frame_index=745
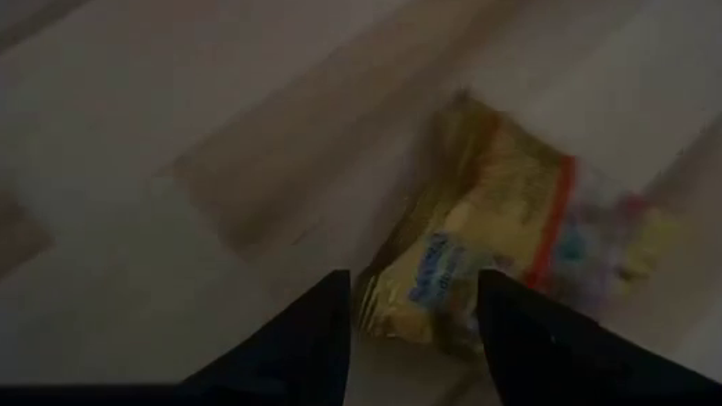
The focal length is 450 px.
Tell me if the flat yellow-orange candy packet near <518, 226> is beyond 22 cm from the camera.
No
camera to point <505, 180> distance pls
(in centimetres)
12.2
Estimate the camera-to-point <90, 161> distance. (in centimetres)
11.2
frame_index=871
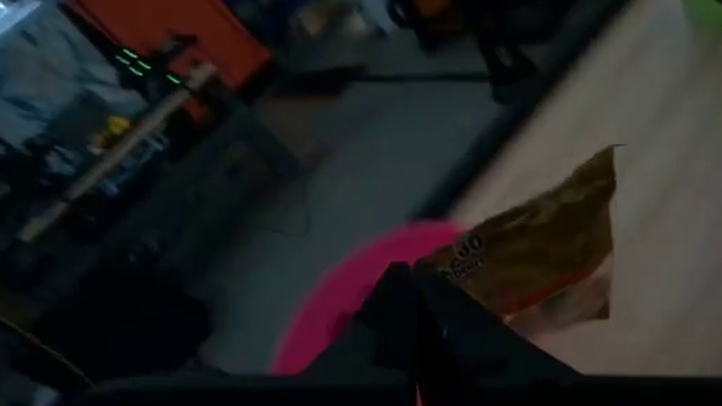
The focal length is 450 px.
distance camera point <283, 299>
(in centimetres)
204.8
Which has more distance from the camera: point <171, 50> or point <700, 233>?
point <171, 50>
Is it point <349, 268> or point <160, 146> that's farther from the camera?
point <160, 146>
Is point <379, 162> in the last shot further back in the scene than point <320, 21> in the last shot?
No
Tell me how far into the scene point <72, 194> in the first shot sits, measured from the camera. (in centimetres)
11.1
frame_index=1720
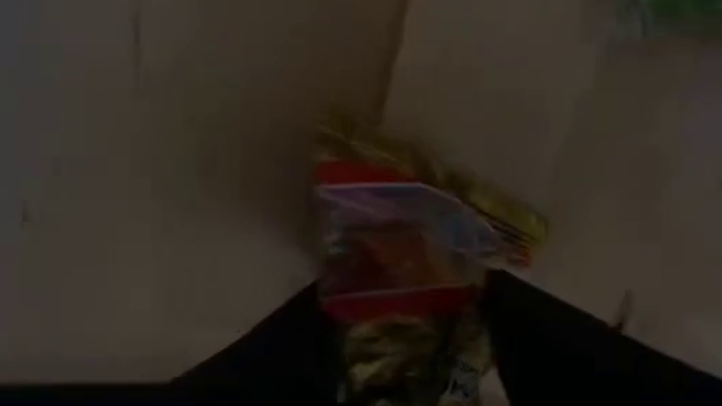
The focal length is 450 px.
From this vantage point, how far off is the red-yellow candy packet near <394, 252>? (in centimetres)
8.8
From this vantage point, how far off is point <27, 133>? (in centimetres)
9.8
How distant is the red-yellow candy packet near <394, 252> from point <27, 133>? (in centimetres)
8.3
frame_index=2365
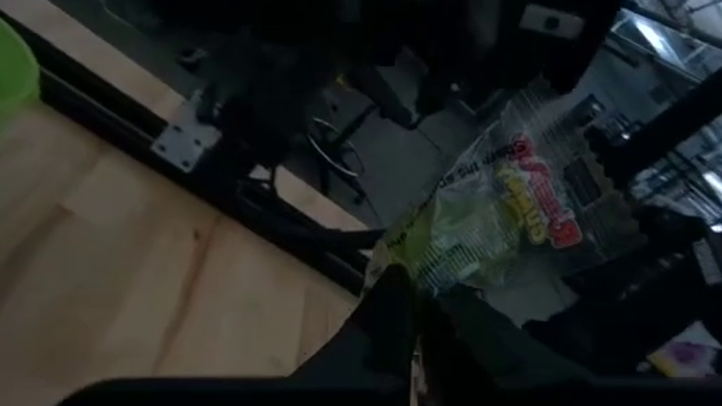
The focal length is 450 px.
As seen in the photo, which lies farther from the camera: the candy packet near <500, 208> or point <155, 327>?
point <155, 327>
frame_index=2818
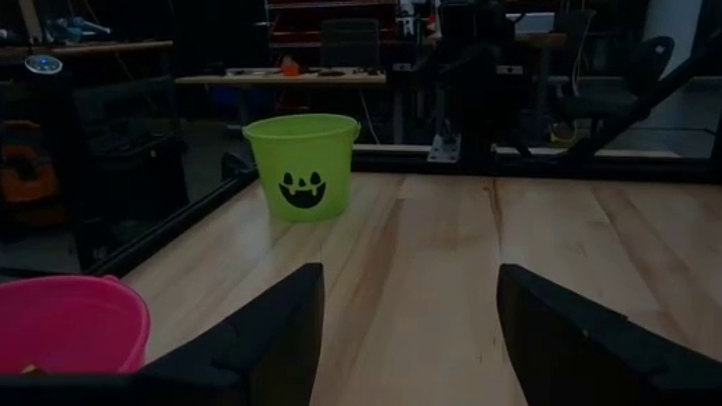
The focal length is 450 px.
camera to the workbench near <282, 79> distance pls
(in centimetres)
308.6
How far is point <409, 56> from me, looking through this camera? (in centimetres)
62.3
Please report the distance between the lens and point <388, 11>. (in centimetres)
375.7
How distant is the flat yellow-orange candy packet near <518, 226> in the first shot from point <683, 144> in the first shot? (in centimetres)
9.0
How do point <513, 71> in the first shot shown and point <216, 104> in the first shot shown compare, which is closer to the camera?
point <216, 104> in the first shot shown
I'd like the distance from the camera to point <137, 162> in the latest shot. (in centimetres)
230.7
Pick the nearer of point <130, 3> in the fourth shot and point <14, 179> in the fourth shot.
point <14, 179> in the fourth shot
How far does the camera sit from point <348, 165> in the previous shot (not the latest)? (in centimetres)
286.6
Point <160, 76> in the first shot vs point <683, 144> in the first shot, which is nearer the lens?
point <160, 76> in the first shot
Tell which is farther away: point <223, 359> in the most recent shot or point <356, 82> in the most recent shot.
point <356, 82> in the most recent shot
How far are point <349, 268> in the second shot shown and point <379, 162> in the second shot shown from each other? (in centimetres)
212.2
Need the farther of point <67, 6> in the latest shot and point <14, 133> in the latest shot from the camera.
point <67, 6> in the latest shot
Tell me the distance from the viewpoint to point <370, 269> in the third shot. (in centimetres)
8.6
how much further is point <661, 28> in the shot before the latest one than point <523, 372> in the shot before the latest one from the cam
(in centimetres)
419.1
